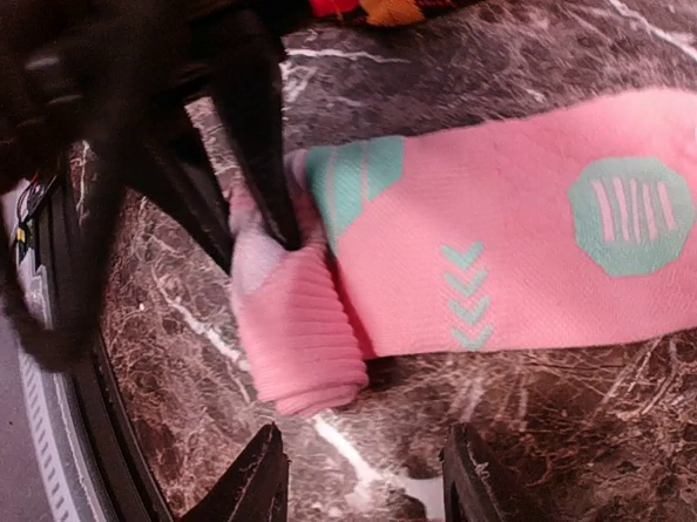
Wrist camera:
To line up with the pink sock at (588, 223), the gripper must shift right.
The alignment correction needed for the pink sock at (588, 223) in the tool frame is 7.1 centimeters to the right and 4.3 centimeters up.
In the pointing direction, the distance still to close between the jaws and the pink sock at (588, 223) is 4.5 centimeters.
